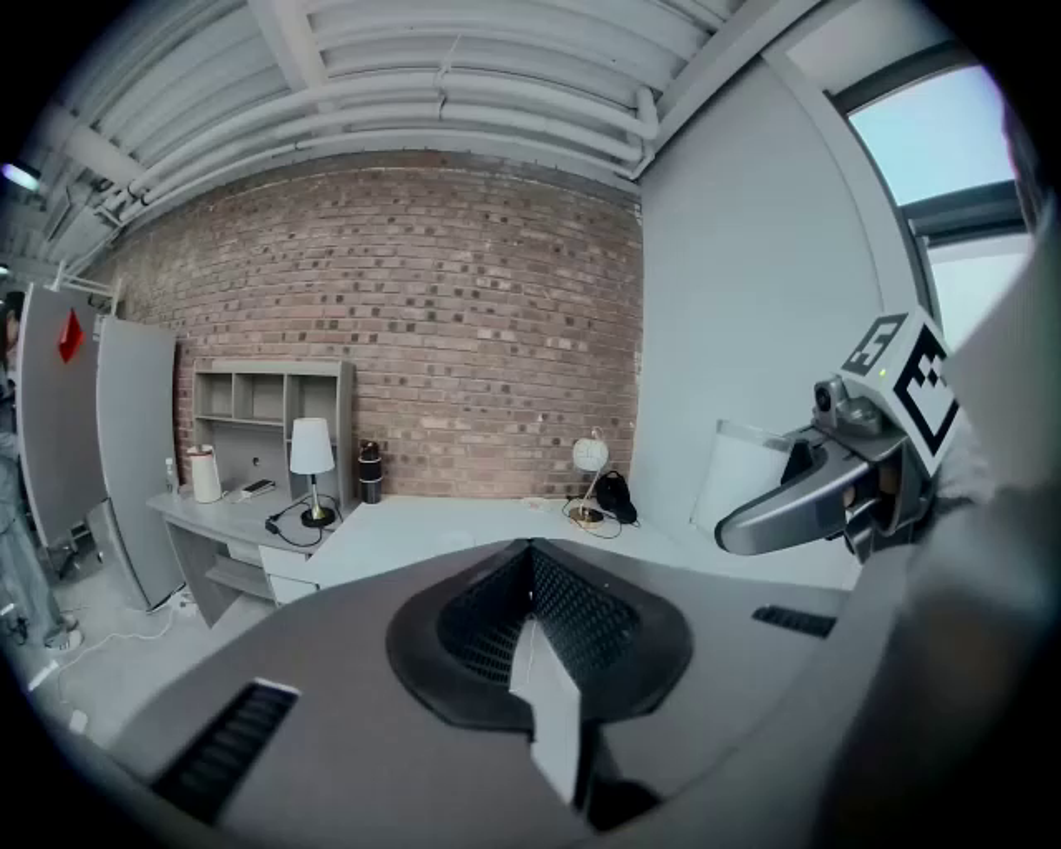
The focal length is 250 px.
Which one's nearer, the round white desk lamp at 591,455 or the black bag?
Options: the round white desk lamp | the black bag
the round white desk lamp
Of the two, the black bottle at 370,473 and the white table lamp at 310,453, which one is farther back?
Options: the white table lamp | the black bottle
the black bottle
